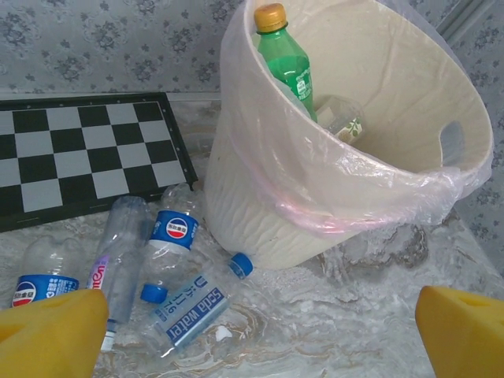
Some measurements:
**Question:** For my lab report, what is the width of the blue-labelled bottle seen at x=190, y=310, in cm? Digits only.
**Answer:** 5.6

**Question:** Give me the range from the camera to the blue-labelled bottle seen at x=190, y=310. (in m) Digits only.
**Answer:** 0.353

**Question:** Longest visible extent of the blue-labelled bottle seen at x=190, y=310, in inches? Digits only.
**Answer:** 6.2

